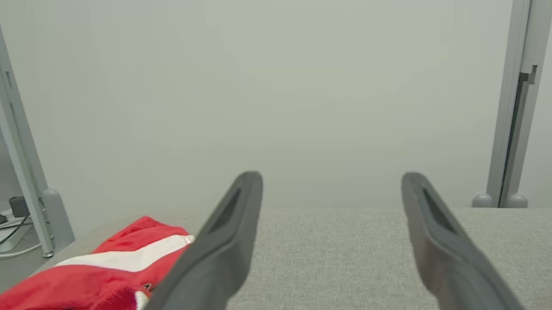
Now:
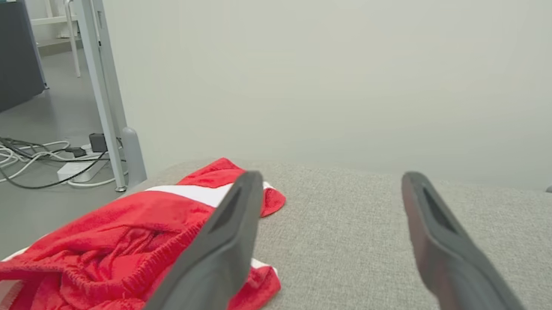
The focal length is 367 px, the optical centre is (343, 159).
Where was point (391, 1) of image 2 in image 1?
[306, 41]
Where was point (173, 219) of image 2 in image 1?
[85, 293]
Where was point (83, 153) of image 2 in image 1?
[3, 220]
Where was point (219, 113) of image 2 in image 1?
[146, 164]
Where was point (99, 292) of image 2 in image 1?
out of view
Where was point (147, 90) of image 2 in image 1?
[67, 148]
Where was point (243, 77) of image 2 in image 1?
[168, 125]
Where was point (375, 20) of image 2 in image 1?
[293, 60]
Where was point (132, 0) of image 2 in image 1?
[42, 58]
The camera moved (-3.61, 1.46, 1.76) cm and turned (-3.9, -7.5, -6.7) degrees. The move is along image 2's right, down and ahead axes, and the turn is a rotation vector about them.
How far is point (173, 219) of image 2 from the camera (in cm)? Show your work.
Match in image 1: (85, 293)
Lens distortion: too large to triangulate
Depth ≈ 29.0 cm
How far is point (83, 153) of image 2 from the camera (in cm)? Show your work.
Match in image 1: (3, 220)
Lens distortion: too large to triangulate
Depth ≈ 123.0 cm
